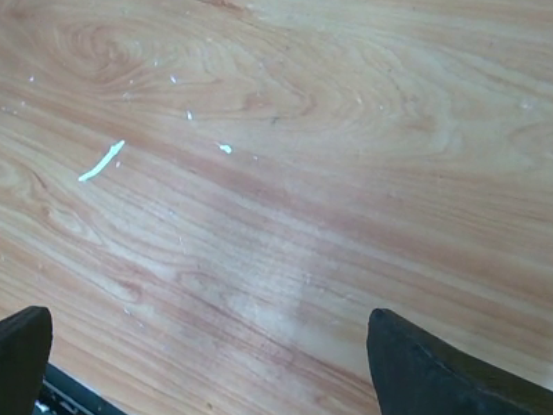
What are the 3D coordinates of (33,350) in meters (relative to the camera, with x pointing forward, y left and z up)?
(0.130, 0.062, -0.036)

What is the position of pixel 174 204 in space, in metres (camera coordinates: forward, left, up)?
(0.254, 0.049, 0.002)

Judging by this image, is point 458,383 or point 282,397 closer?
point 458,383

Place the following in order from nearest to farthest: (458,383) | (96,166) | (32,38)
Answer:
(458,383), (96,166), (32,38)

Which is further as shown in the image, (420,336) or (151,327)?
(151,327)

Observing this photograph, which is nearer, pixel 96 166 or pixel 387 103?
pixel 387 103

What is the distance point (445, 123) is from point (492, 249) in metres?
0.051

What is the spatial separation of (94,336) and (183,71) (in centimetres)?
13.9

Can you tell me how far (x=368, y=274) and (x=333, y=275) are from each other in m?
0.014

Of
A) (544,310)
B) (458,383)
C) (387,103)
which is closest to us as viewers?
(458,383)

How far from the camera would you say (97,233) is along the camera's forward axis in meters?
0.269

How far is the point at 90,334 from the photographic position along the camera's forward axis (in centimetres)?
26.4

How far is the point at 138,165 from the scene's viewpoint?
26.4cm

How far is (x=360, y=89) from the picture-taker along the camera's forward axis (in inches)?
8.94

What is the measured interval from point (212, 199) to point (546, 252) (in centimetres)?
13.6

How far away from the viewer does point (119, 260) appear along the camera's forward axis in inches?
10.33

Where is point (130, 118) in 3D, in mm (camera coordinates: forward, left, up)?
(269, 73, 45)

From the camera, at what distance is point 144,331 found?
25.2 centimetres

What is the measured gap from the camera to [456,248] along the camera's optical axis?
20.6 cm

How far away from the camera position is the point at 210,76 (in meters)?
0.254

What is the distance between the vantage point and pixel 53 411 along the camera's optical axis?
0.889 ft

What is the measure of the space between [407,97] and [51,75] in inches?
7.54

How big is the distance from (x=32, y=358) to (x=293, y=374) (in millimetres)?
121
